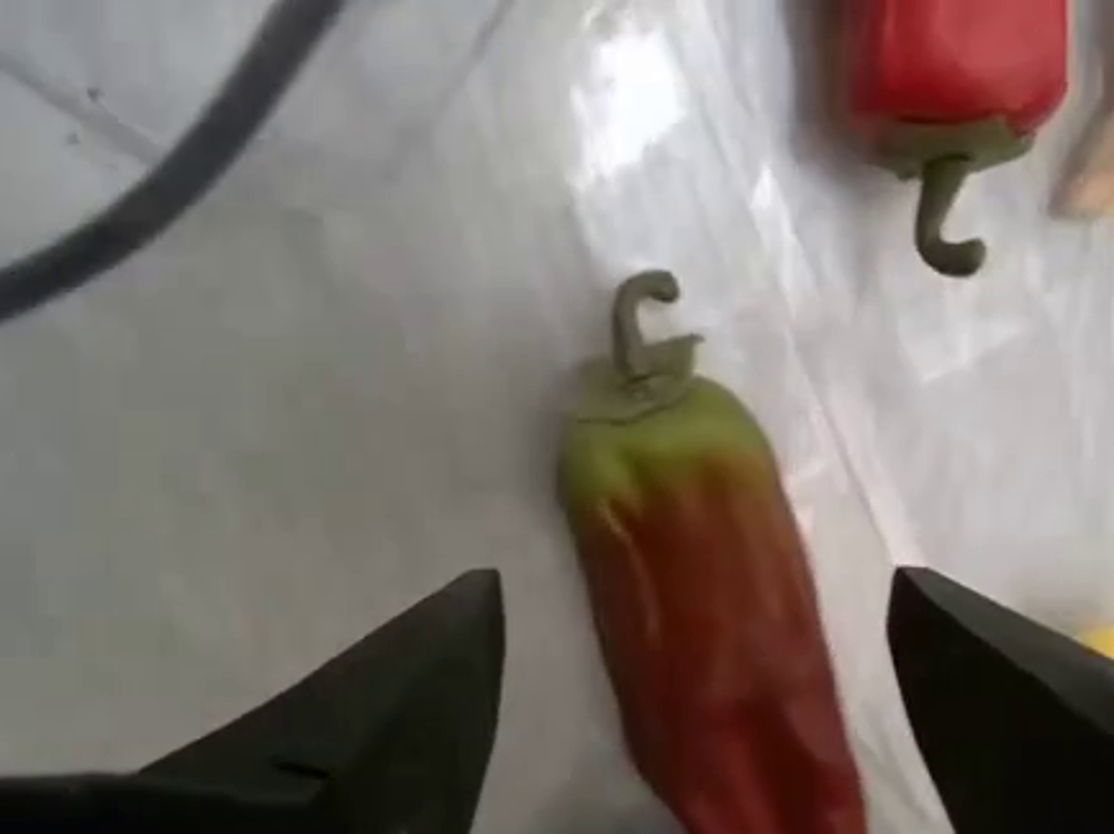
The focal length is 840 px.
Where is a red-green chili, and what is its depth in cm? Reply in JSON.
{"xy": [709, 642], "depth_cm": 14.5}
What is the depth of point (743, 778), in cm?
15.2
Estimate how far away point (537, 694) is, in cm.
16.7
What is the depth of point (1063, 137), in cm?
16.2
